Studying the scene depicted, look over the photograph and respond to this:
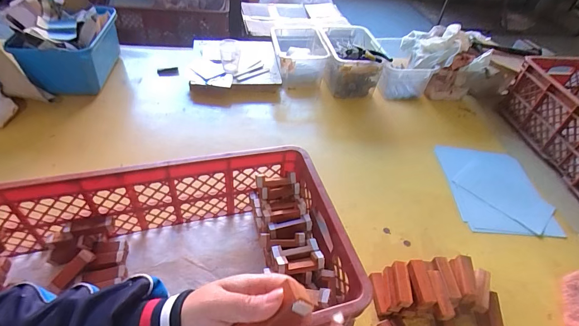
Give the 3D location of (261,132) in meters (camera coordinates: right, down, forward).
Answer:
(-0.079, -0.085, 0.907)

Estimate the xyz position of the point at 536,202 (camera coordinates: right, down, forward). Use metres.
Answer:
(0.627, 0.101, 0.823)

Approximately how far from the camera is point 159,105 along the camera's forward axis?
38.08 inches

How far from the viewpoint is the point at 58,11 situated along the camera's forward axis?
0.956 metres

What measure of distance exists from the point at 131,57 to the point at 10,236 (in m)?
0.716

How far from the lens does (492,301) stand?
0.578 metres

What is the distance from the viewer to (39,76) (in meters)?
0.887

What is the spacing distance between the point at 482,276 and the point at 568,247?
312 millimetres

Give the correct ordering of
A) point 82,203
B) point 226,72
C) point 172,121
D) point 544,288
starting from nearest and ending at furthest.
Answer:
point 82,203 < point 544,288 < point 172,121 < point 226,72

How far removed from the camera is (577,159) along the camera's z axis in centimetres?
86.5

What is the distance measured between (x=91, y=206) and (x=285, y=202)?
344mm

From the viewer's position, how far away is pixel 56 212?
55.7 centimetres

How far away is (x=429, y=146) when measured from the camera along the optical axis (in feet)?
3.070

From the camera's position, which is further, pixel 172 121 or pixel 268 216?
pixel 172 121

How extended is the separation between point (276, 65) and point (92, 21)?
0.535 m

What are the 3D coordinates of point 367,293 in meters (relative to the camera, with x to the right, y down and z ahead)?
(0.104, 0.175, 0.434)

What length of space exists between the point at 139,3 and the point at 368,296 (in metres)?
1.652

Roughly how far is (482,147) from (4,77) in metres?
1.320

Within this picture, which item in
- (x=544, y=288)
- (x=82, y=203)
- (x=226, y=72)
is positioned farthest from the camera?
(x=226, y=72)

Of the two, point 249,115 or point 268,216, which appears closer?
point 268,216

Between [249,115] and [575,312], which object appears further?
[249,115]

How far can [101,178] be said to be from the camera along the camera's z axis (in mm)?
532

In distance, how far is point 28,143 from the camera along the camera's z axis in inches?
31.59
